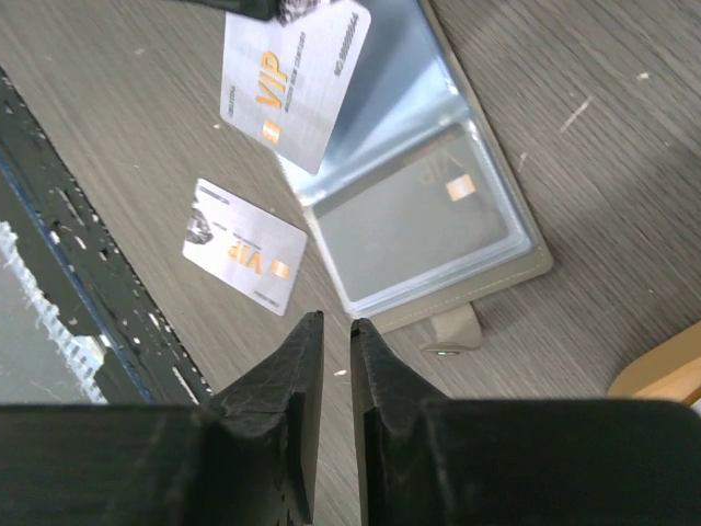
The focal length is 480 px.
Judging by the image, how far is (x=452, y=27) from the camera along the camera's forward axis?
0.204 metres

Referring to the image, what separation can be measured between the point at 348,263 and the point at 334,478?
0.441 feet

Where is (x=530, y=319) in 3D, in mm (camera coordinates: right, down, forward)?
(80, 25, 209)

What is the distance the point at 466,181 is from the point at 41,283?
364 millimetres

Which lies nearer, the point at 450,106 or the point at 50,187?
the point at 450,106

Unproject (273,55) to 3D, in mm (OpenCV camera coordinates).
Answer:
(-29, -77, 175)

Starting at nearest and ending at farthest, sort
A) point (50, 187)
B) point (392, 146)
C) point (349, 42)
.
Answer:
point (349, 42)
point (392, 146)
point (50, 187)

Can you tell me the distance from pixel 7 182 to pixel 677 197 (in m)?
0.462

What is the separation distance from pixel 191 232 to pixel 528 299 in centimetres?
20.5

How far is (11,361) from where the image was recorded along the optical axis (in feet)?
1.437

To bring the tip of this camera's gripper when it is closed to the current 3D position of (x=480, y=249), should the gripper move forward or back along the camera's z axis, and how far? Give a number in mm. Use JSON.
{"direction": "forward", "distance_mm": 55}

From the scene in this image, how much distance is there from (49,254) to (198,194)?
176mm

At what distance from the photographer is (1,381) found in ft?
1.493

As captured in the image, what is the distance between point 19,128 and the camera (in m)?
0.374

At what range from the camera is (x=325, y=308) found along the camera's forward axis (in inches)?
10.30

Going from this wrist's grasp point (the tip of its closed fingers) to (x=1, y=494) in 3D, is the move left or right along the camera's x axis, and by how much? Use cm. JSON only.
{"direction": "left", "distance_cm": 1.8}

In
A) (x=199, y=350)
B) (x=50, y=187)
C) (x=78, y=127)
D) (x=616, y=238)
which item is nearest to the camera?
(x=616, y=238)

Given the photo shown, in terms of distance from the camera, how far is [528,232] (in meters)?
0.198

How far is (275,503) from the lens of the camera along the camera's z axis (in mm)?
60

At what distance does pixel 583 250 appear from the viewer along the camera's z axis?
19.4 centimetres

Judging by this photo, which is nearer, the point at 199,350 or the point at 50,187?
the point at 199,350

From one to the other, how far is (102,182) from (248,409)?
314 mm

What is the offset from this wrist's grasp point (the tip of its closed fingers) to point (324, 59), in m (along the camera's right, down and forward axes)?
(-0.004, -0.091, 0.018)

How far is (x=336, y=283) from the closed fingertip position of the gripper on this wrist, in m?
0.099

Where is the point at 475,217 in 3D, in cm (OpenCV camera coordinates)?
(5.3, -1.9, 20.3)

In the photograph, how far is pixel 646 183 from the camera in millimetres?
180

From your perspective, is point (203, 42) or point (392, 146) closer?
point (392, 146)
